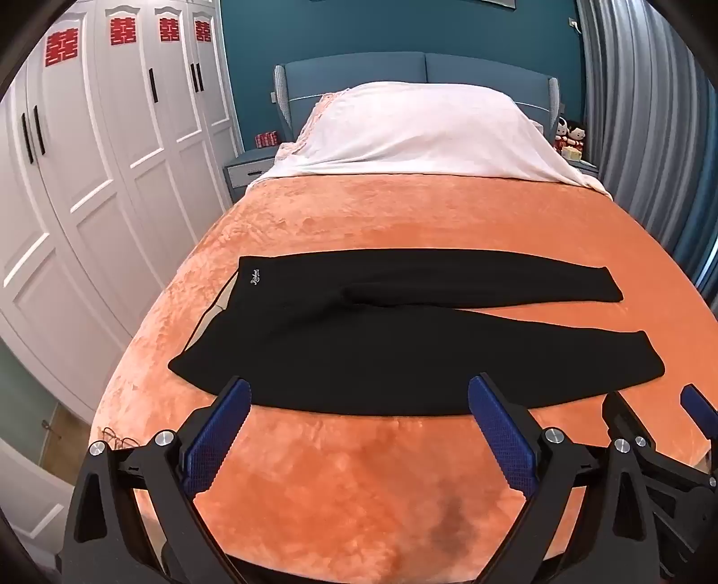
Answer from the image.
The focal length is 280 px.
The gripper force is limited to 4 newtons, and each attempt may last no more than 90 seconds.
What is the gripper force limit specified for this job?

The gripper force is limited to 4 newtons.

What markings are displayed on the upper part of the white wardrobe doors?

Red Chinese-character decorations

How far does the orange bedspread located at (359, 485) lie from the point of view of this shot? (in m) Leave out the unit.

0.284

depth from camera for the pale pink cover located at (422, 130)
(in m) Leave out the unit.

0.985

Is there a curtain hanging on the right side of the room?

Yes, a curtain hangs on the right side of the room.

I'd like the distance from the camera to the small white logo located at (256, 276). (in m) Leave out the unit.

0.594

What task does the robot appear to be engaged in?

Folding a pair of black pants

